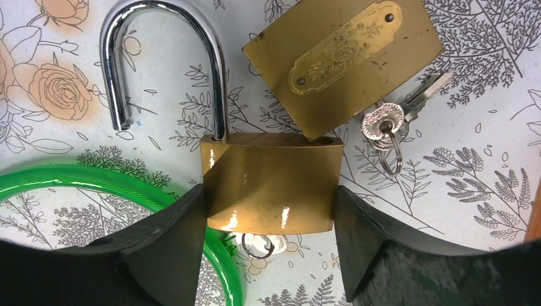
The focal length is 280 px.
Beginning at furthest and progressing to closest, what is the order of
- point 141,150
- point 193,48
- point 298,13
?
point 141,150
point 193,48
point 298,13

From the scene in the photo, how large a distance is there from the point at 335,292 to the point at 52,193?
18.5 centimetres

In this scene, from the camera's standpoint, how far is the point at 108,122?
136 mm

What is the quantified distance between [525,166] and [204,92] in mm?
172

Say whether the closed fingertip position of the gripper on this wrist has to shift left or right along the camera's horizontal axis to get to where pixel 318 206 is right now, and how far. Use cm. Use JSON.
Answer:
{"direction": "right", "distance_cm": 2.3}

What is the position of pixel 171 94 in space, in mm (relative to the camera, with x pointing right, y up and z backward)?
(-48, 29, -130)

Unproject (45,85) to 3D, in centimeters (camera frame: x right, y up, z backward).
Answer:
(-10.7, 3.3, -12.9)

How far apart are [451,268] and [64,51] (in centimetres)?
16.0

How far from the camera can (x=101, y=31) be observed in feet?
0.388

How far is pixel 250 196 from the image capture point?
131 mm

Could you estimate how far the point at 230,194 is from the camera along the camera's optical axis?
132mm

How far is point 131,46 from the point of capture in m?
0.122

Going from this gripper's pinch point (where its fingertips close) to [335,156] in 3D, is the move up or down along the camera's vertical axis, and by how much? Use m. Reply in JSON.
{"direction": "up", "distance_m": 0.018}

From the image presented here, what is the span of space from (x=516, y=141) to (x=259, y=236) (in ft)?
0.481

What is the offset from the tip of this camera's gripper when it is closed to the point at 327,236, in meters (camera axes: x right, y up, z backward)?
(0.034, -0.030, -0.017)

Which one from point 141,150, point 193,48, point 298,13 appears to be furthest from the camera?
point 141,150

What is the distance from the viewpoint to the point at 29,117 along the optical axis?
13.5cm

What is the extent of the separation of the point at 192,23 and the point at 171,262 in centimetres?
9.3

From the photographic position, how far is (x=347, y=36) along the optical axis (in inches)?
4.09

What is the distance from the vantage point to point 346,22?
0.102 meters

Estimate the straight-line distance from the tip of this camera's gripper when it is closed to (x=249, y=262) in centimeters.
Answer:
5.8

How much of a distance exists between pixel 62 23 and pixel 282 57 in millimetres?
97

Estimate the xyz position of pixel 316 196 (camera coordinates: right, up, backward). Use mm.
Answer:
(21, -19, -133)

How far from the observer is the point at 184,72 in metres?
0.126

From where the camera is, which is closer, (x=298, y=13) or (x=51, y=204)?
(x=298, y=13)

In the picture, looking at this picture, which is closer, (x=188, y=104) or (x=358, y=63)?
(x=358, y=63)
